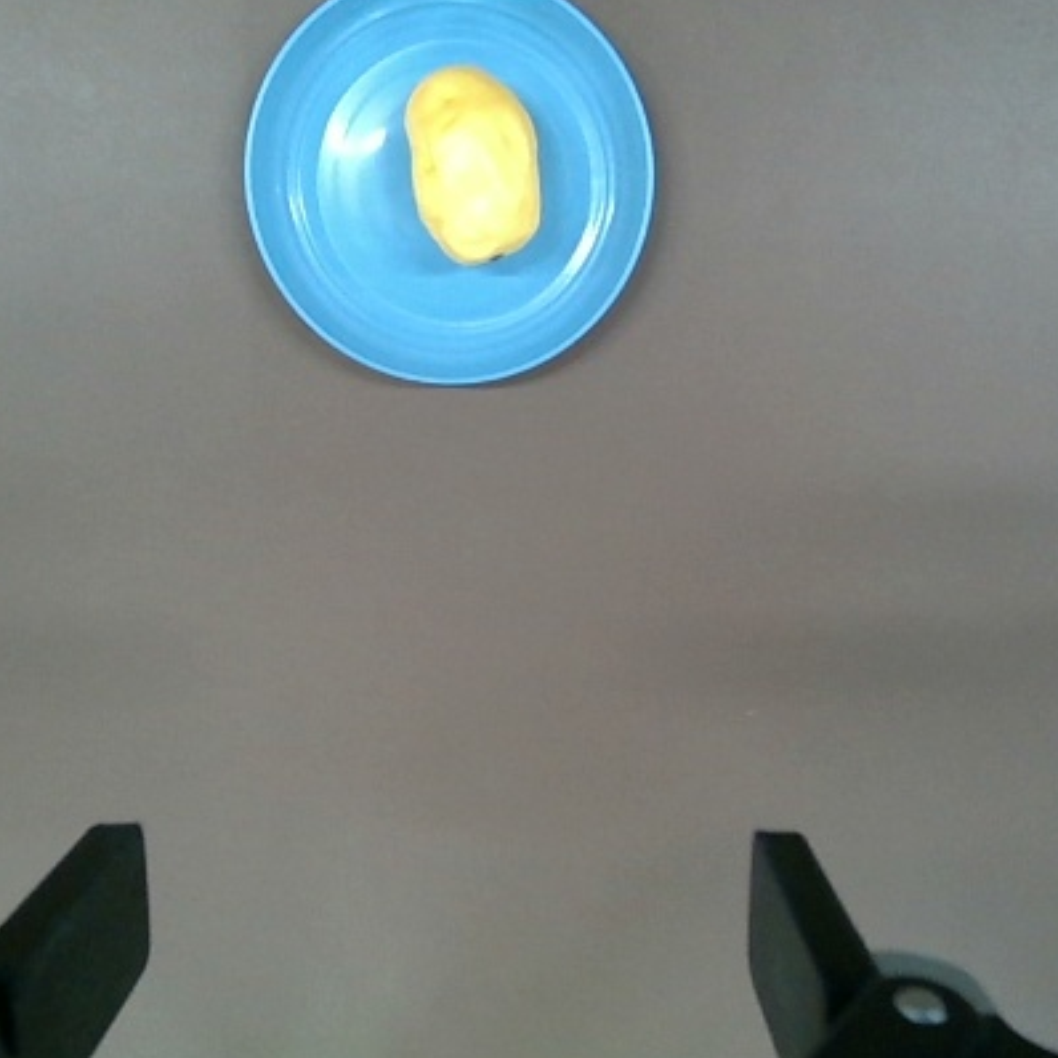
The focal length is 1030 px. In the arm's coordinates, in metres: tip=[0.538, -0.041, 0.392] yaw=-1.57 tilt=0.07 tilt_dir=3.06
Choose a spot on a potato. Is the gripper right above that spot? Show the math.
Potato: pixel (474, 166)
Going straight down, the gripper lands at: (501, 454)
Gap right in the image ≈ -0.008 m
Gap up in the image ≈ 0.143 m
Image right, in the arm's axes = (cos(yaw), sin(yaw)) = (cos(-1.57), sin(-1.57)) = (0.001, -1.000)
Image up, in the arm's axes = (-sin(yaw), cos(yaw)) = (1.000, 0.001)
Move = gap right × image right + gap up × image up = -0.008 × (0.001, -1.000) + 0.143 × (1.000, 0.001) = (0.143, 0.008) m
Target = tip + move = (0.538, -0.041) + (0.143, 0.008) = (0.681, -0.033) m
Length of the move = √(0.143² + 0.008²) = 0.143 m
Lined up (within 0.02 m)? 0.143 ≥ 0.02, so no
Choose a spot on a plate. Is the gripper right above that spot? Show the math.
Plate: pixel (586, 237)
Going straight down, the gripper lands at: (501, 454)
Gap right in the image ≈ 0.045 m
Gap up in the image ≈ 0.111 m
Image right, in the arm's axes = (cos(yaw), sin(yaw)) = (cos(-1.57), sin(-1.57)) = (0.001, -1.000)
Image up, in the arm's axes = (-sin(yaw), cos(yaw)) = (1.000, 0.001)
Move = gap right × image right + gap up × image up = 0.045 × (0.001, -1.000) + 0.111 × (1.000, 0.001) = (0.111, -0.045) m
Target = tip + move = (0.538, -0.041) + (0.111, -0.045) = (0.649, -0.086) m
Length of the move = √(0.111² + (-0.045)²) = 0.120 m
Lined up (within 0.02 m)? 0.120 ≥ 0.02, so no
